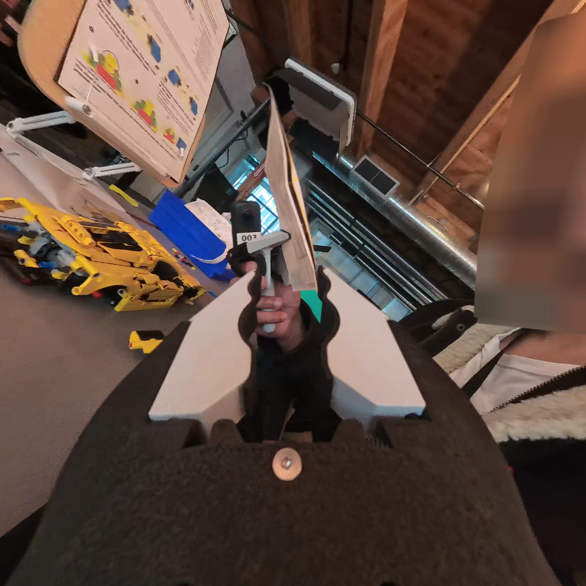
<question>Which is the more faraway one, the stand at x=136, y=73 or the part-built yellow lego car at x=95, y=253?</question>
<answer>the stand</answer>
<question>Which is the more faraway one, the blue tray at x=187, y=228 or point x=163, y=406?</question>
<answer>the blue tray at x=187, y=228</answer>
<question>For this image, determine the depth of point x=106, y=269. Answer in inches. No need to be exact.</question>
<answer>9 in</answer>
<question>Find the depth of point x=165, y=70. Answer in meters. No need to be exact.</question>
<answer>0.50 m</answer>
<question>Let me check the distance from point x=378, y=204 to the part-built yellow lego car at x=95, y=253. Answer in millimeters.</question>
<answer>4055 mm</answer>
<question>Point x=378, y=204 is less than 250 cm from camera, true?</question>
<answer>no</answer>
